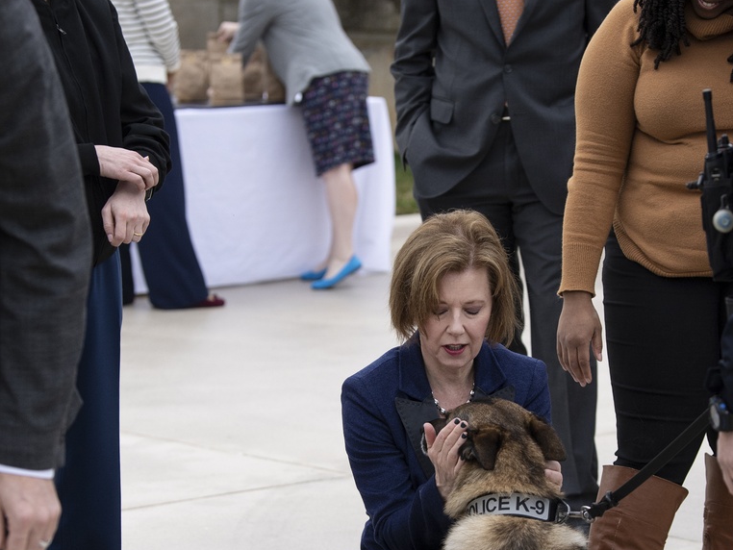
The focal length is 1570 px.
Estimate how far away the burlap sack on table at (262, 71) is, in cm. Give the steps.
Edge pixels: (259, 43), (258, 104)
Physical size ≈ 38.4 cm
Size in pixels = √((259 - 258)² + (104 - 43)²) = 61 px
Depth = focal length × physical size / size in pixels = 1570 × 38.4 / 61 = 988.3 cm
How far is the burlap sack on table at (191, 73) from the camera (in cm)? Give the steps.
Edge pixels: (191, 50), (191, 104)
Physical size ≈ 33.6 cm
Size in pixels = 104 - 50 = 54 px
Depth = focal length × physical size / size in pixels = 1570 × 33.6 / 54 = 976.9 cm
